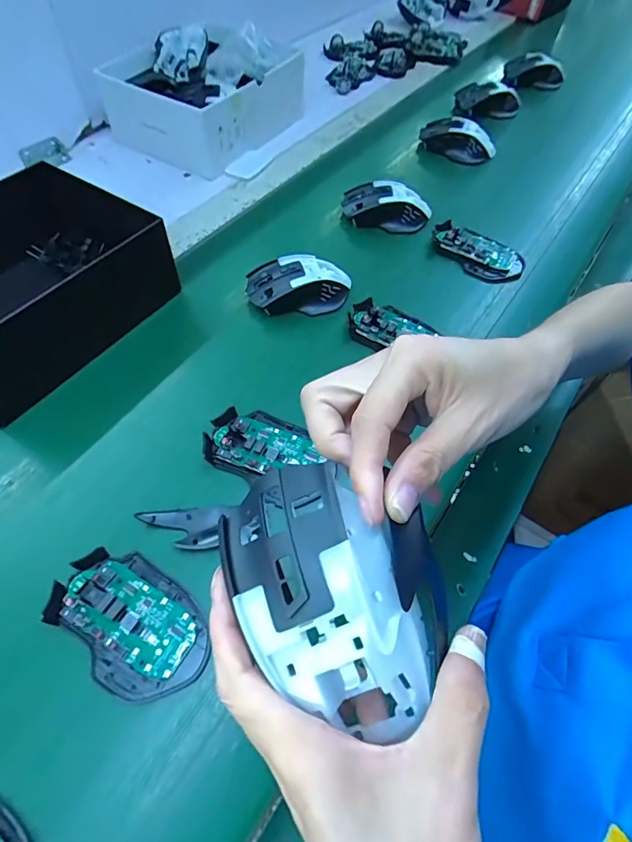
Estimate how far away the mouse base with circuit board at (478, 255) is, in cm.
52.8
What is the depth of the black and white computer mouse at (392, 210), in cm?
55.4
